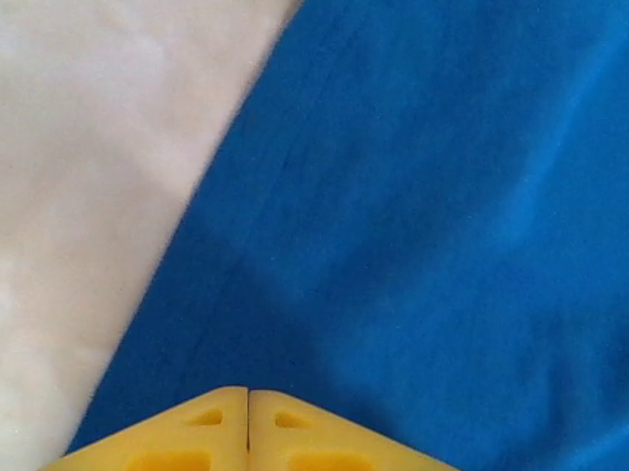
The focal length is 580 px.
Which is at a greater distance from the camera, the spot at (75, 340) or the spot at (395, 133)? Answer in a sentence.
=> The spot at (395, 133) is the farther one.
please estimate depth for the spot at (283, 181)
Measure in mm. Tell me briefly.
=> Estimated at 153 mm.
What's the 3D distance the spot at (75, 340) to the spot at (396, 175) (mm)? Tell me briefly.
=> Approximately 96 mm.
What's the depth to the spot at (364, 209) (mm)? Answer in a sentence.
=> That's 164 mm.
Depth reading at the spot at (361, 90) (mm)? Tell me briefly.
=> About 159 mm from the camera.
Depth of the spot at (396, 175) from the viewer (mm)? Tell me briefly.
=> Roughly 168 mm from the viewpoint.
